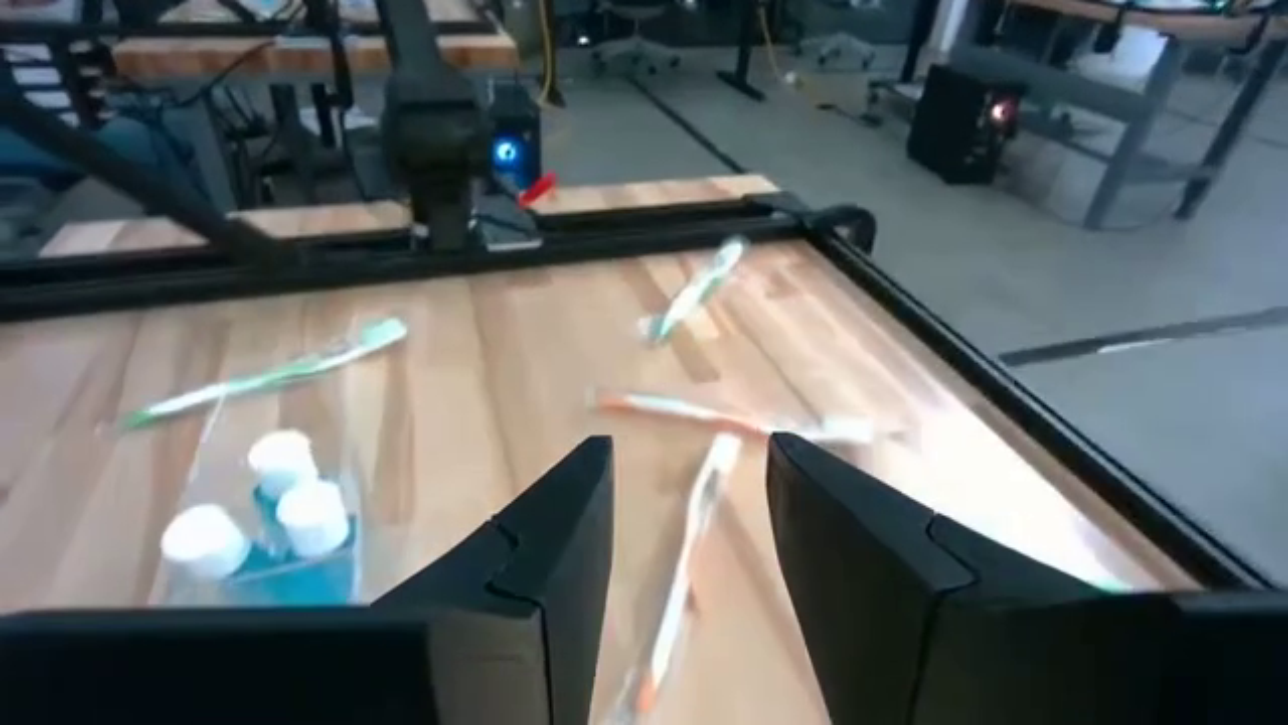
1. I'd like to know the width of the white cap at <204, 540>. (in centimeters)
approx. 2.9 centimetres
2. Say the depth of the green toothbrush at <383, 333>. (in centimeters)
approx. 50.0 centimetres
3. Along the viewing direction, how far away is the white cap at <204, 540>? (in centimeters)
approx. 24.1 centimetres
